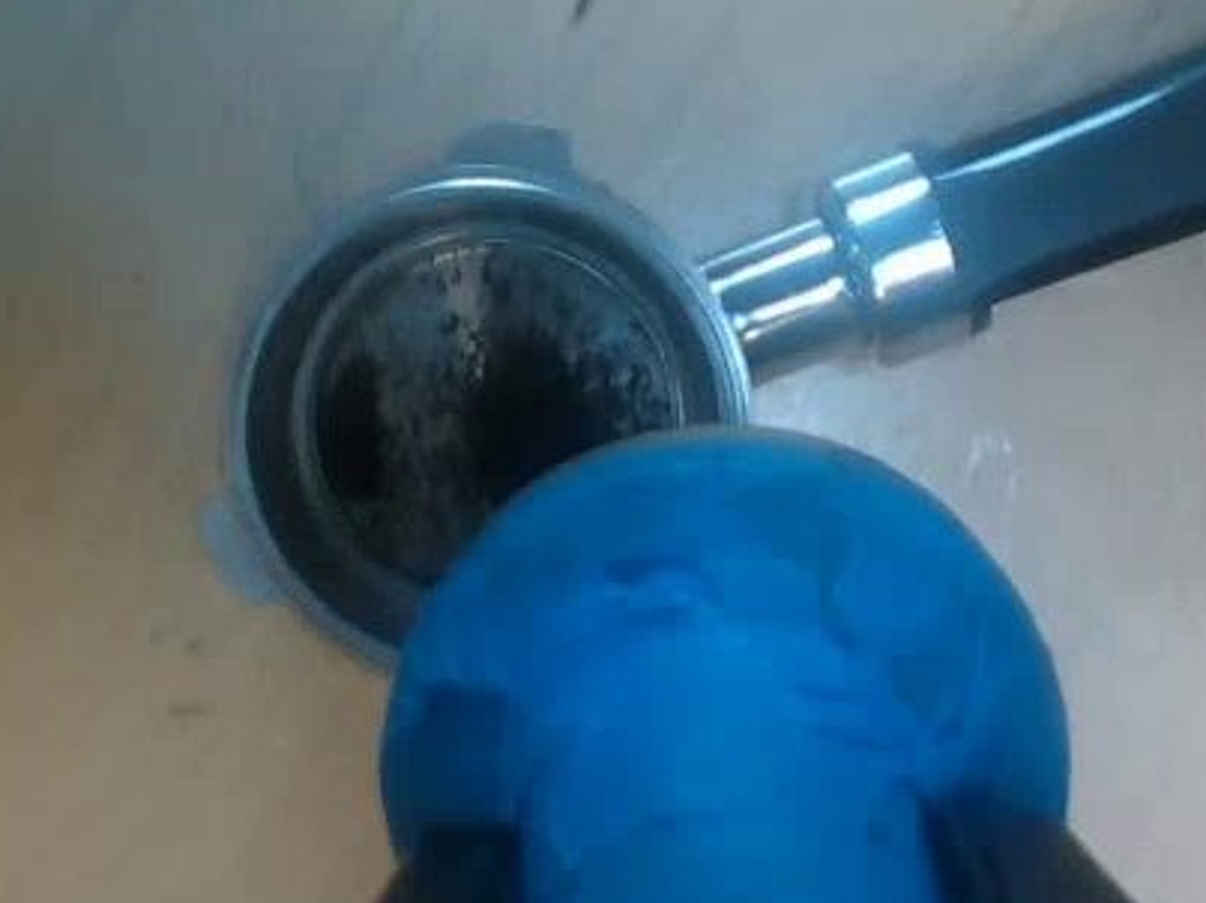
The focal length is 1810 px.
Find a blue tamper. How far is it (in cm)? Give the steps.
Location: (719, 692)
Edges: (390, 829), (1060, 829)
Span in pixels = 1060 - 390 = 670 px
Real span ≈ 4.3 cm
Distance = focal length * real span / span in pixels = 1810 * 4.3 / 670 = 11.6 cm
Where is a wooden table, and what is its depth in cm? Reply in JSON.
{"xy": [31, 781], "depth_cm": 24.0}
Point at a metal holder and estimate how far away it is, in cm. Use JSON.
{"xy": [480, 408], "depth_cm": 22.2}
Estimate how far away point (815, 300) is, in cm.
23.9
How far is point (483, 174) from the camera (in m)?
0.22
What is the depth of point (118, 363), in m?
0.24
